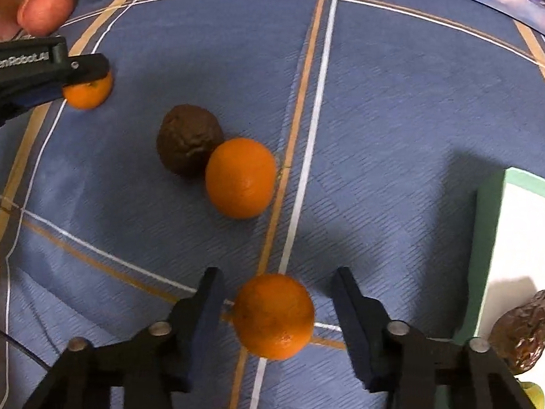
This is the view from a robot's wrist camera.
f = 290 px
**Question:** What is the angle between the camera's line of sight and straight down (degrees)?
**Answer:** about 17 degrees

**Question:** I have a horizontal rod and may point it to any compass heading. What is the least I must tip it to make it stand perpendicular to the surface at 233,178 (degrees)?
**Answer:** about 69 degrees

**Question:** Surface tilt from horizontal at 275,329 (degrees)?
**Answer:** about 9 degrees

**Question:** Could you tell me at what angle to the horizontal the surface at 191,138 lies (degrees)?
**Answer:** about 11 degrees

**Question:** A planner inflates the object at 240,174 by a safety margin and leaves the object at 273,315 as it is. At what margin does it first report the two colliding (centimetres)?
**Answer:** about 2.7 centimeters

